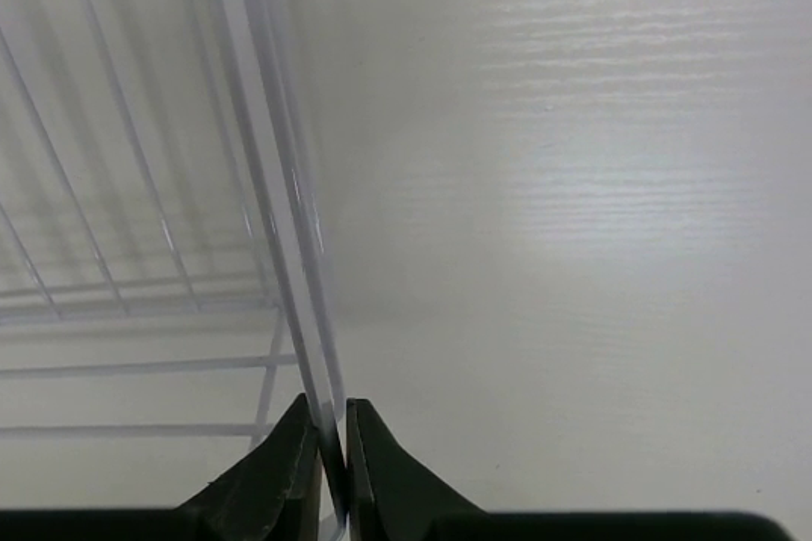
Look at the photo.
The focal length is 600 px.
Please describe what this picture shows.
The picture shows a white wire rack against a pale, glossy surface, with the dark jaws of a gripper positioned around one of its bars at the bottom of the view.

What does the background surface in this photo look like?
It is a pale, off-white surface with a slight sheen and faint ripple-like texture.

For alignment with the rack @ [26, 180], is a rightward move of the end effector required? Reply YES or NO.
NO

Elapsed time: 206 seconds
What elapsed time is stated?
206 seconds

